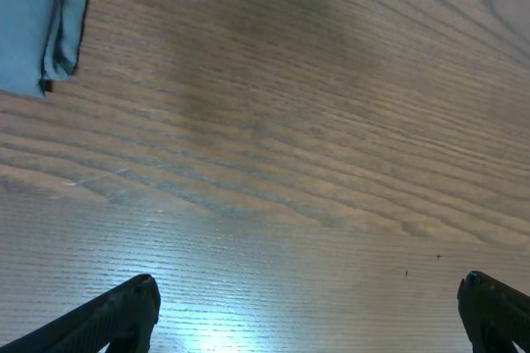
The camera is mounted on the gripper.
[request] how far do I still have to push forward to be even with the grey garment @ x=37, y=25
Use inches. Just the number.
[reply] 5.7
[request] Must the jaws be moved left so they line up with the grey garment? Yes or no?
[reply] Yes
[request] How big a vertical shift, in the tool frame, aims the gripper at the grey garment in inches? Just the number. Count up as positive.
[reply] +2.8
